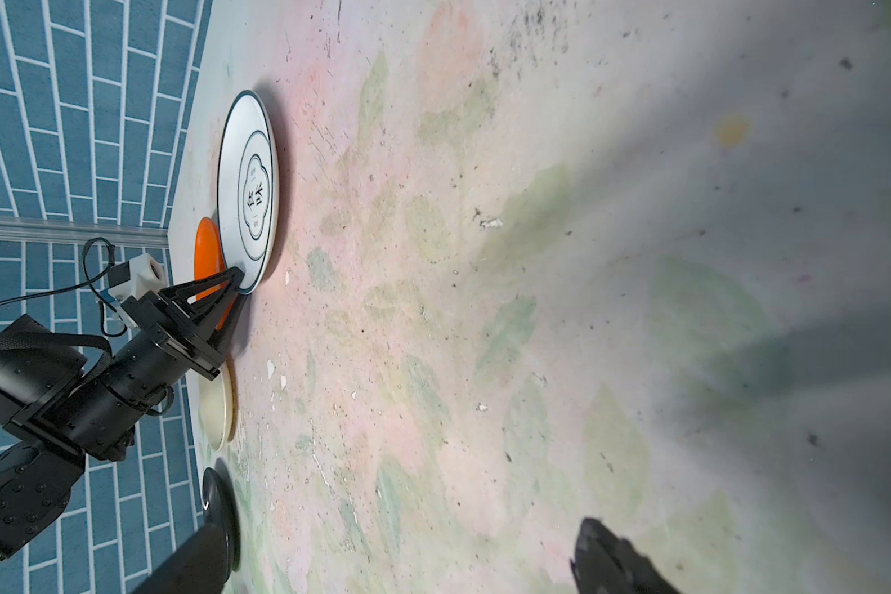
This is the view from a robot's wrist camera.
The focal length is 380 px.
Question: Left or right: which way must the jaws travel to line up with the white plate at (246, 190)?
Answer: Left.

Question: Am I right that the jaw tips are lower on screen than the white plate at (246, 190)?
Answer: Yes.

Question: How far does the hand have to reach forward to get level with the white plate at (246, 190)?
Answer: 36.3 centimetres.

